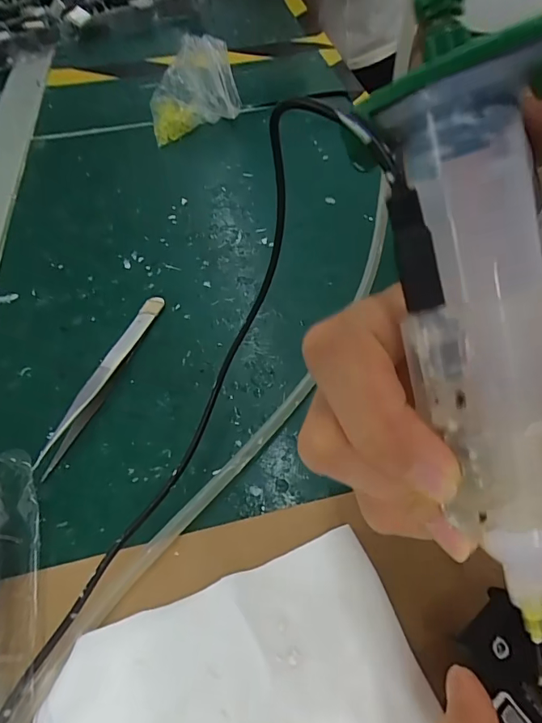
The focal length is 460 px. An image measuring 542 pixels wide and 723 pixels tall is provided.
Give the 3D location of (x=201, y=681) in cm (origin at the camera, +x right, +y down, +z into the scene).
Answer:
(-2.3, 10.7, 15.2)

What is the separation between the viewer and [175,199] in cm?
33.0

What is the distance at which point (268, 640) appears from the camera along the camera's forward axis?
0.16 meters

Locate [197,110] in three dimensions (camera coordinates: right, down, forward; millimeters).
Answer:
(-61, -209, 379)

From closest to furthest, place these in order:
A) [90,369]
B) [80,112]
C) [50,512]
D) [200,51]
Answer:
[50,512] → [90,369] → [200,51] → [80,112]

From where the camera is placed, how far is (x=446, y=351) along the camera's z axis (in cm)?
9.9

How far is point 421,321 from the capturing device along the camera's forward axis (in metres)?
0.10

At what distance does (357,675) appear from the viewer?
0.495 feet

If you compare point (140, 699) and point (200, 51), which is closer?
point (140, 699)

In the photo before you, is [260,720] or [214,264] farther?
[214,264]

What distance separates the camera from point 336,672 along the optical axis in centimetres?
15.2

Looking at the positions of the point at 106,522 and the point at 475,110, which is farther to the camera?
the point at 106,522

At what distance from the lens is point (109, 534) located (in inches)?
7.53

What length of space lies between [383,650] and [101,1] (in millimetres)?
703

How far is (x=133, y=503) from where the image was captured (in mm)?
199

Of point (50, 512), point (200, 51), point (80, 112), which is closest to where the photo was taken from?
point (50, 512)

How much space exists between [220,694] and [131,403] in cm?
13.1

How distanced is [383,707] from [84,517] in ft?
0.44

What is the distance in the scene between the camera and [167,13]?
56.3 cm

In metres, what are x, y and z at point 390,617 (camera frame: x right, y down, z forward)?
(0.042, 0.089, 0.159)

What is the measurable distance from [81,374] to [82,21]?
19.14 inches

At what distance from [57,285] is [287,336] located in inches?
5.90

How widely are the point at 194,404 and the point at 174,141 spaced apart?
26.2cm
